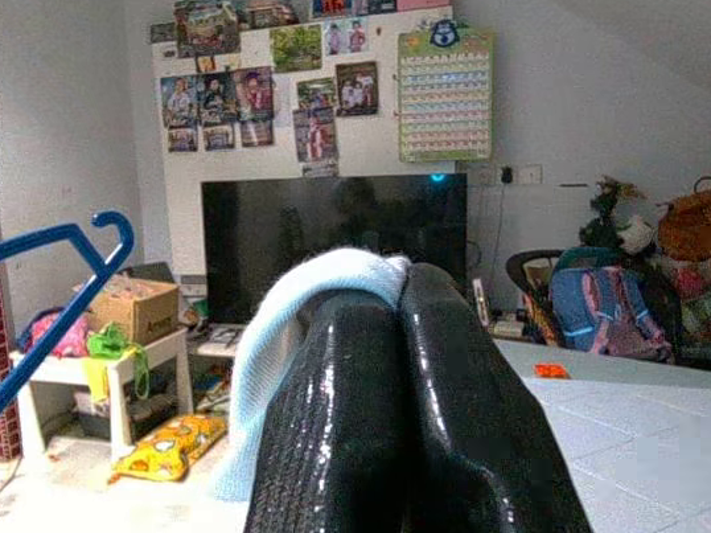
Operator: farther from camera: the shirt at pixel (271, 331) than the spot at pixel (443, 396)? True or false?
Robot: true
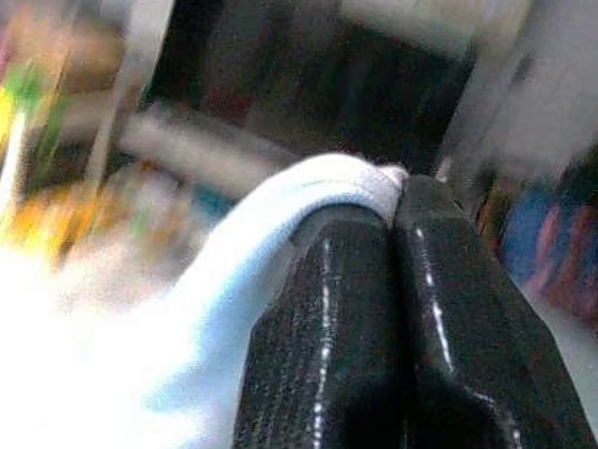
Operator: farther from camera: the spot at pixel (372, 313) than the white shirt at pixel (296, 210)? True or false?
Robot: false
